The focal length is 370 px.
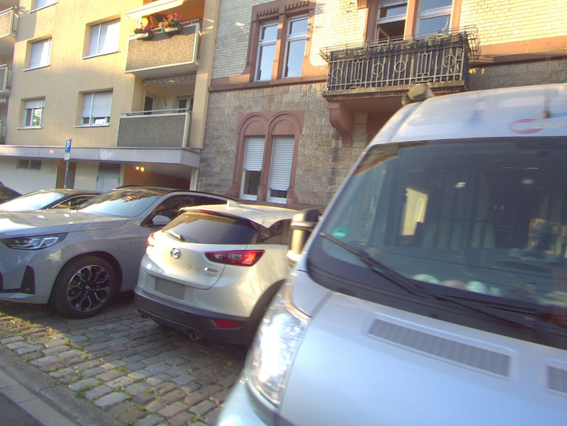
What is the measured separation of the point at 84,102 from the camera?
52.8 ft

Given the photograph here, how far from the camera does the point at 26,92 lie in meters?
18.6

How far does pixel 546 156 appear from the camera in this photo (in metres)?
1.53

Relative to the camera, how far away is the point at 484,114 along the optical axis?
200cm

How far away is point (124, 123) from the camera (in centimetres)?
1352

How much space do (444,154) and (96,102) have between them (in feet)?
54.2

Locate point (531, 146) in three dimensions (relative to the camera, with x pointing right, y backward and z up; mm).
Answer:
(1141, -1678, 296)

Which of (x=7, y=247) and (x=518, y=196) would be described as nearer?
(x=7, y=247)

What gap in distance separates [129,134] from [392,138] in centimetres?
1292

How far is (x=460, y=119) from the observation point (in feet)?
6.64

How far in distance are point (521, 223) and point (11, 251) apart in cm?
661

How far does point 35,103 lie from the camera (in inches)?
726

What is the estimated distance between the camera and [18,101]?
62.3ft

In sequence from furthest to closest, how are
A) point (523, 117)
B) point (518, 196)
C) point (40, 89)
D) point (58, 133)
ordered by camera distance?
1. point (40, 89)
2. point (58, 133)
3. point (518, 196)
4. point (523, 117)

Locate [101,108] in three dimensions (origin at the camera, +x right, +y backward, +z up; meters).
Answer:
(-7.29, -15.35, 4.05)

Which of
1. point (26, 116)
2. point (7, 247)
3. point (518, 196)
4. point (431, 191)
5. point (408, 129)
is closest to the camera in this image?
point (408, 129)

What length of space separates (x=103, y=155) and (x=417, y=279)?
42.2ft

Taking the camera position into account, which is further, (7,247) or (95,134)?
(95,134)

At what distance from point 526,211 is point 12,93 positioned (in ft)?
75.4

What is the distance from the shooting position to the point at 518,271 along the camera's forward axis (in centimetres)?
129

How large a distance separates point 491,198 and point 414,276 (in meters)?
1.16

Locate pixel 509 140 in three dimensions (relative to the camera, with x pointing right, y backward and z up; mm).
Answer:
(1090, -1760, 337)
